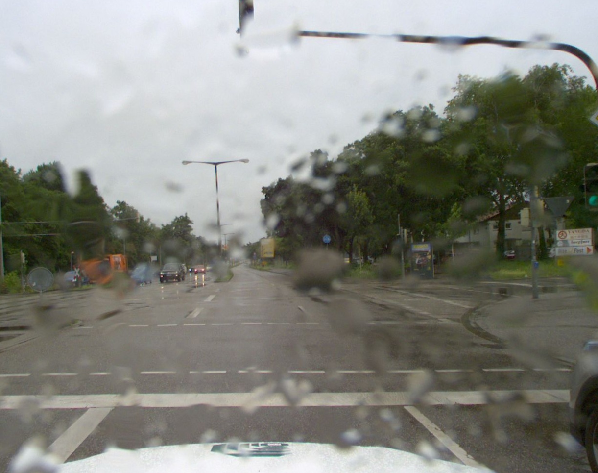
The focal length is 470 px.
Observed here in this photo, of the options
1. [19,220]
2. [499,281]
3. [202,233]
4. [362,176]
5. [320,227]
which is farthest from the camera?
[19,220]

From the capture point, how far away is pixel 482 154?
44.1m

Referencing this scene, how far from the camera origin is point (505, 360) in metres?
7.73

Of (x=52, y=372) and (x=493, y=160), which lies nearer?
(x=52, y=372)

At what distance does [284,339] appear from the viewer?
30.0ft

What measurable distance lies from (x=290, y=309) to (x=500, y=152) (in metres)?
36.0

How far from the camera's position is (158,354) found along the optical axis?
761 centimetres

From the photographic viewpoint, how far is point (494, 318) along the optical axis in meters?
12.7

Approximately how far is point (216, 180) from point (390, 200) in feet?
53.0

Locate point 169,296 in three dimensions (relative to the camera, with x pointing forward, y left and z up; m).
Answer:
(20.98, 5.95, -2.71)

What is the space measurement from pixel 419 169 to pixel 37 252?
180 ft

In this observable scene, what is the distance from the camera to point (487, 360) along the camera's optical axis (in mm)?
7511

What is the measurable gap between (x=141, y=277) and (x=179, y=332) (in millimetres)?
34800

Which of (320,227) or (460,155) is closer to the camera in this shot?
(460,155)

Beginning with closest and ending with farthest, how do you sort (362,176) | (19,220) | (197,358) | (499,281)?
1. (197,358)
2. (499,281)
3. (362,176)
4. (19,220)

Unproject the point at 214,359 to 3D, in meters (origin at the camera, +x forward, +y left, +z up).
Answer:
(7.29, 1.35, -1.91)

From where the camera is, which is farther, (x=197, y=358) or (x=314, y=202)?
(x=314, y=202)

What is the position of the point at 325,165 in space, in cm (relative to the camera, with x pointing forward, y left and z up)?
(4637, -236, 659)

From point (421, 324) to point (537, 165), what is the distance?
36.9m

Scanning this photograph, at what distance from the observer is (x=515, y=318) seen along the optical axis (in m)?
12.2

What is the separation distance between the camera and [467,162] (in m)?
44.9

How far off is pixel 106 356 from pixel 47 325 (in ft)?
15.2

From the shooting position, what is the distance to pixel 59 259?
7485cm
